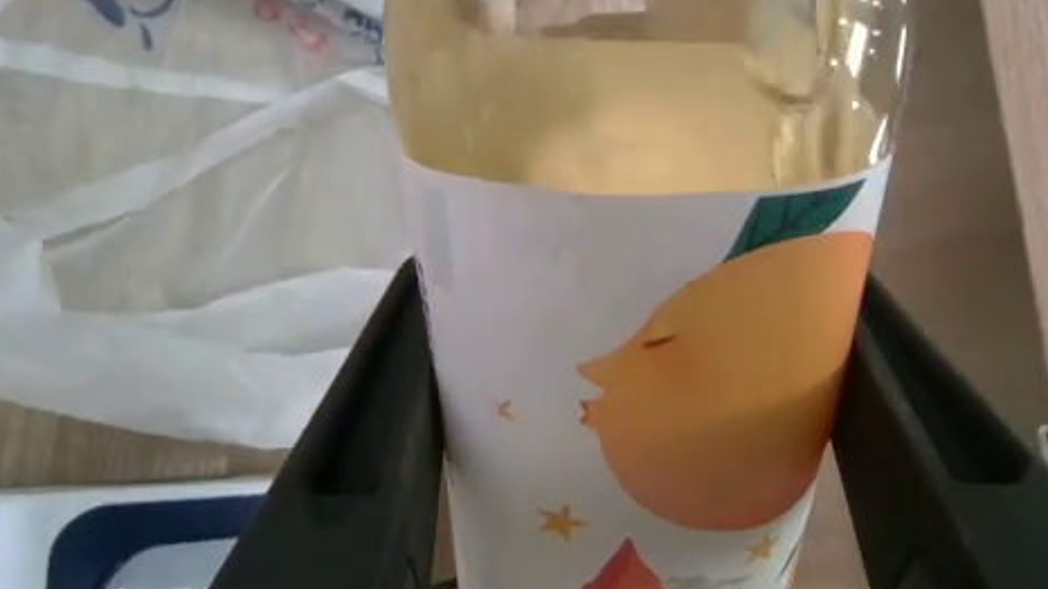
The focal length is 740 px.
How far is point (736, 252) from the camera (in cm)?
7.6
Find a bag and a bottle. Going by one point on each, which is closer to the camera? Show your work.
Bag: at (127, 252), depth: about 22.9 cm
Bottle: at (651, 50), depth: about 7.1 cm
Depths: 7.1 < 22.9
Answer: bottle
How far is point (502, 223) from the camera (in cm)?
7.8
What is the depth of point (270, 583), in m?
0.069
